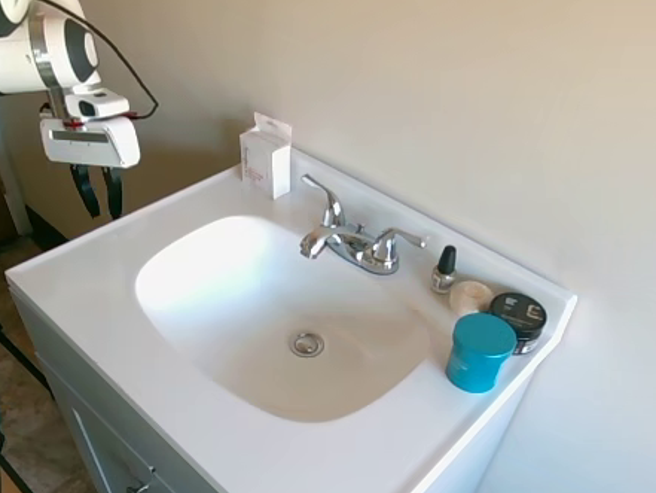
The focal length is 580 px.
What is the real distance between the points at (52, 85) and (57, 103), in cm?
8.5
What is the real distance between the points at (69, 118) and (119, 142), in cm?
9.0
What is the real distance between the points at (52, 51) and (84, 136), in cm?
17.4
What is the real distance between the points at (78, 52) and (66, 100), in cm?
11.5
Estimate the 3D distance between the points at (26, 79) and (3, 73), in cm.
2.8
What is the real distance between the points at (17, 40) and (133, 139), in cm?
20.6
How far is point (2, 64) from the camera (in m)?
0.796
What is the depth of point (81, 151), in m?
0.976
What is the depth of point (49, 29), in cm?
79.4
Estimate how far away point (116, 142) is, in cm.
91.9
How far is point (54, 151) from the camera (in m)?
1.011
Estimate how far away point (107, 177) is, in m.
0.983
